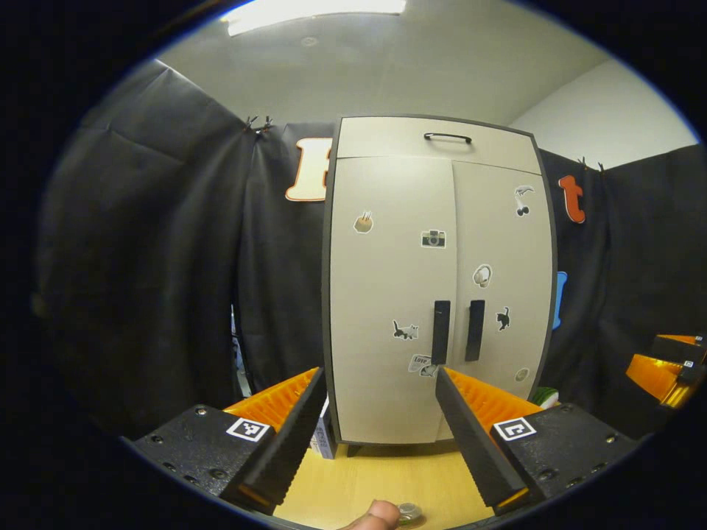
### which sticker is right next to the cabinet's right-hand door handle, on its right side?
a black cat sticker

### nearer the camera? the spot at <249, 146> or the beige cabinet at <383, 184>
the beige cabinet at <383, 184>

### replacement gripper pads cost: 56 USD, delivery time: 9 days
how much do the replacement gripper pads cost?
The replacement gripper pads cost 56 USD.

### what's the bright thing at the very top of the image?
It's a lit ceiling light.

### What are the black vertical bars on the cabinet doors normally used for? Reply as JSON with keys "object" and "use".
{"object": "door handle", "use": "pulling the cabinet door open or closed"}

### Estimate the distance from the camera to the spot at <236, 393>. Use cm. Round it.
68 cm

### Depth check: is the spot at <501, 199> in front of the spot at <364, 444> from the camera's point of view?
yes

